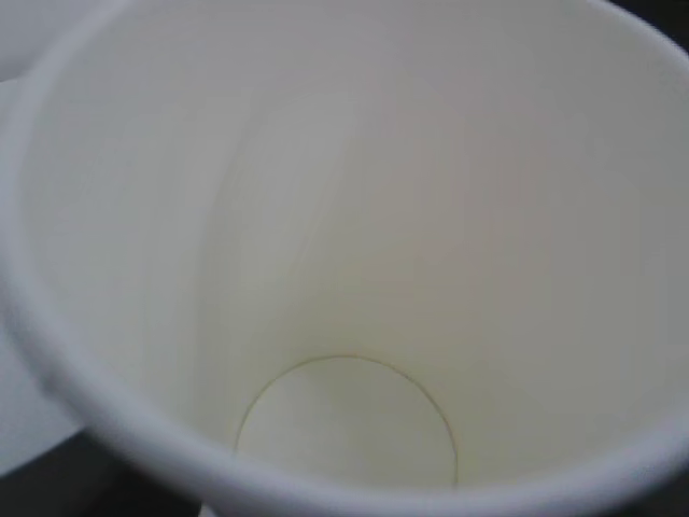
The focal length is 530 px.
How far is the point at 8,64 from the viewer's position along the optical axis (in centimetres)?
38.7

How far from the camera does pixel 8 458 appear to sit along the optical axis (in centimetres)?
16.9

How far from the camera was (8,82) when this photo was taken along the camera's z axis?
366mm

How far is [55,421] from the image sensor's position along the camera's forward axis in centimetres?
18.1

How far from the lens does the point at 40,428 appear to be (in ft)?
0.587

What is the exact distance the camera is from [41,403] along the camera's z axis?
0.186 metres

